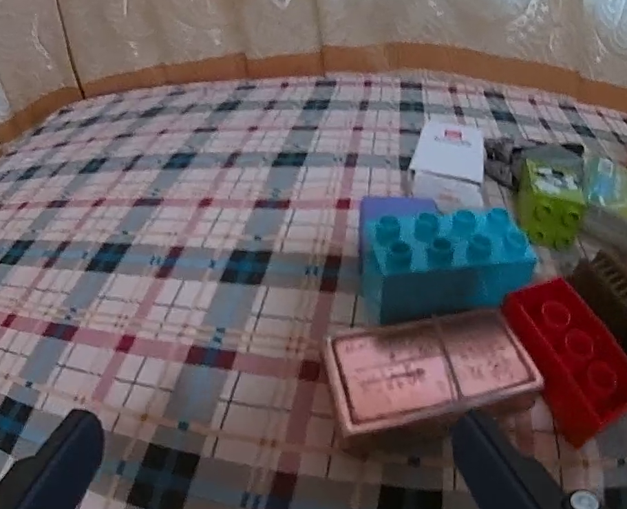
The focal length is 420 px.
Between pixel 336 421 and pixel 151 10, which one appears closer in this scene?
pixel 336 421

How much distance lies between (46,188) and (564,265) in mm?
369

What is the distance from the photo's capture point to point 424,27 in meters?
0.351

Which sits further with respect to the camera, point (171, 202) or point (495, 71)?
point (495, 71)

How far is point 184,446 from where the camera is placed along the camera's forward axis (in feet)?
0.425

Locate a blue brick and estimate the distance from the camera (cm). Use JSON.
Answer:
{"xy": [447, 261], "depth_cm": 14.5}

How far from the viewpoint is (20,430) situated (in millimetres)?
131

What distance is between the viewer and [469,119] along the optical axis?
1.061ft

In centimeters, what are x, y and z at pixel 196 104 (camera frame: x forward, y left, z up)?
(38.7, 11.2, 15.0)

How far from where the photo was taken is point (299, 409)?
0.459 ft

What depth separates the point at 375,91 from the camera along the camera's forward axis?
1.240 feet

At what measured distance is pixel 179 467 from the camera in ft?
0.405

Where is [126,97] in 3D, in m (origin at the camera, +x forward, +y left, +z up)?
(0.441, 0.217, 0.192)

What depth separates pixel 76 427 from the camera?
0.079m

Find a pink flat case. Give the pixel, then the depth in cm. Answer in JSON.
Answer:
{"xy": [433, 377], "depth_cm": 13.2}

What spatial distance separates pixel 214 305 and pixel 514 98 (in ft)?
1.151

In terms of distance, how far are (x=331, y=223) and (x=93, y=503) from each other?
0.567ft

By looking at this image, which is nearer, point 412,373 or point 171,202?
point 412,373

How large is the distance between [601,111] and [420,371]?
39.8 cm

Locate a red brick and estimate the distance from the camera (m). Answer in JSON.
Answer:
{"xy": [575, 357], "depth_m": 0.129}
